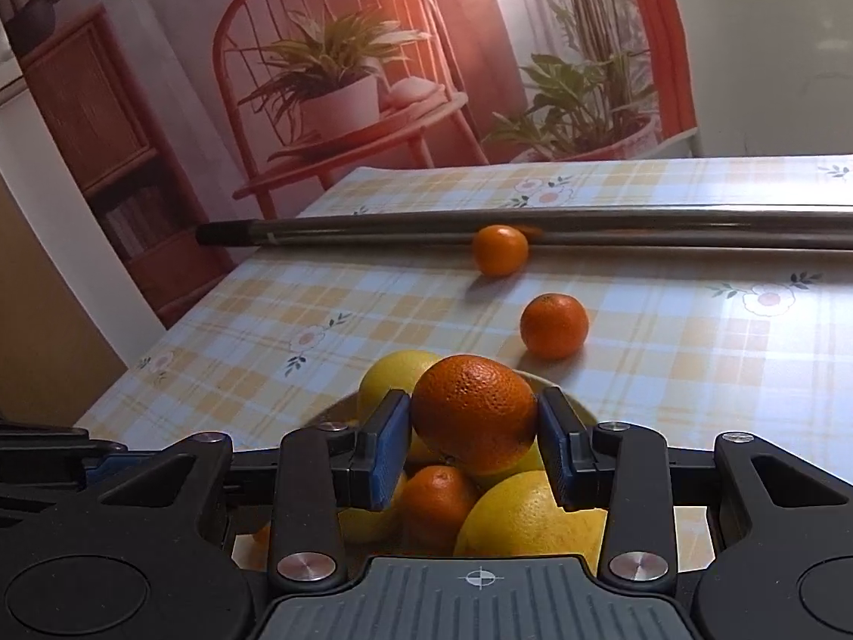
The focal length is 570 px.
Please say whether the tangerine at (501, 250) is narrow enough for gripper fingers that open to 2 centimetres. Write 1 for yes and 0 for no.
0
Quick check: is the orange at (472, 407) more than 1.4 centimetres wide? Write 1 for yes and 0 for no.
1
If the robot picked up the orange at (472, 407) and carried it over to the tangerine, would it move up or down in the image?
Up.
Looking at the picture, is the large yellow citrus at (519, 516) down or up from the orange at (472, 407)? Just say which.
Down.
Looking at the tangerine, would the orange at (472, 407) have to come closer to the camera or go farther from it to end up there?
Farther.
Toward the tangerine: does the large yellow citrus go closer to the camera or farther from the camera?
Farther.
